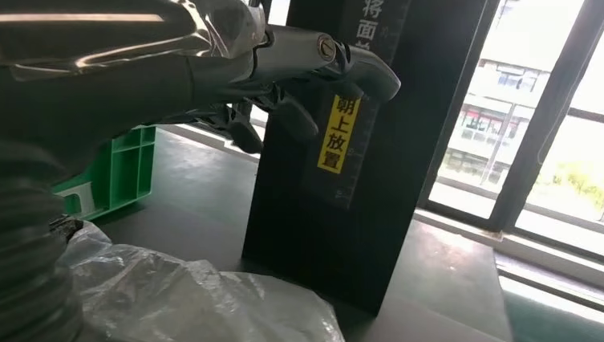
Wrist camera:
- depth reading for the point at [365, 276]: 29.6 cm
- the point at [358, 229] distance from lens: 29.2 cm
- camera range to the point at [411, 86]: 25.9 cm
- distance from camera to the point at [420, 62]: 25.4 cm
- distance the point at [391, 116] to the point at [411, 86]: 2.6 cm
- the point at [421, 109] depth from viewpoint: 25.8 cm
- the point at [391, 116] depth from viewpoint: 26.8 cm
